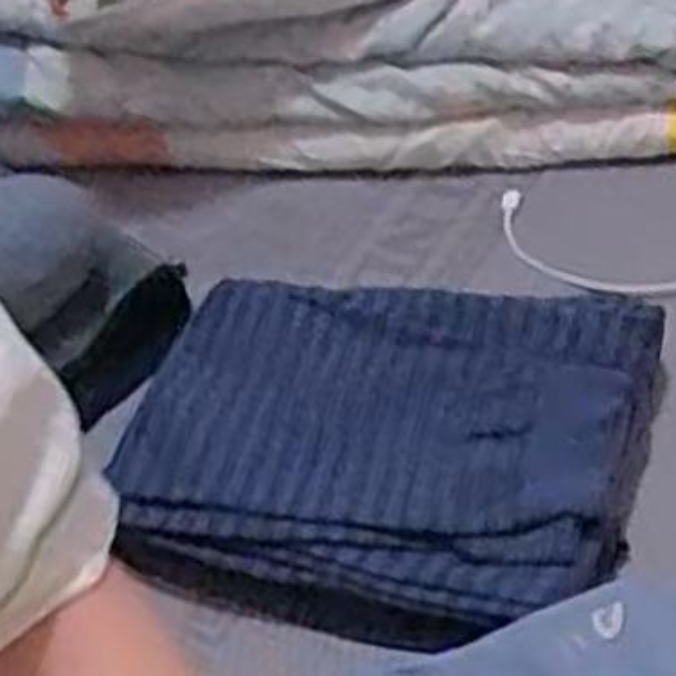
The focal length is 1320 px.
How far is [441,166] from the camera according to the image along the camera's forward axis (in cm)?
91.4

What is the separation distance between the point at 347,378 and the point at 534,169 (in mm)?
272

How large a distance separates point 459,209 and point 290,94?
0.141 metres

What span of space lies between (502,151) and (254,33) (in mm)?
188

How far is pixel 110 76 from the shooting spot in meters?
0.926

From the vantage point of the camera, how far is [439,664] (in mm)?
542

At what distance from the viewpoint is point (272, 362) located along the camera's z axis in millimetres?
725

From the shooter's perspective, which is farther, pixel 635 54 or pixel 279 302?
pixel 635 54

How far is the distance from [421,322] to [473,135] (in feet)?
0.718

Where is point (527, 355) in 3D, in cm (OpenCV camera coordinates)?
(10.1, 0.9, 70.0)

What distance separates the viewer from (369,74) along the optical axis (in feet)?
2.957

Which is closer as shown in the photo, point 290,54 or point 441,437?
point 441,437

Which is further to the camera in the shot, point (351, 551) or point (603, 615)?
point (351, 551)

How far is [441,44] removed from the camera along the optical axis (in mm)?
886

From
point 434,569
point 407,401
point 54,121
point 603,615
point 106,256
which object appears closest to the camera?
point 603,615

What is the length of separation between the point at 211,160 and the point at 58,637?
0.584 meters

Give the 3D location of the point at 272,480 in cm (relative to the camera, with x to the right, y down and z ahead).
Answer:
(-3.2, 7.0, 66.4)

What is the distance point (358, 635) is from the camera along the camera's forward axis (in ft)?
2.082

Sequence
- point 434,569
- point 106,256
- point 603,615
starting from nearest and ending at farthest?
point 603,615 < point 434,569 < point 106,256

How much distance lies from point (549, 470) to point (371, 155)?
1.131 ft

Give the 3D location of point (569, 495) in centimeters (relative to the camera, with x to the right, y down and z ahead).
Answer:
(11.0, 7.5, 62.8)

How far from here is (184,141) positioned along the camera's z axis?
0.929 meters

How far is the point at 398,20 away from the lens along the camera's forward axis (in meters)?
0.886
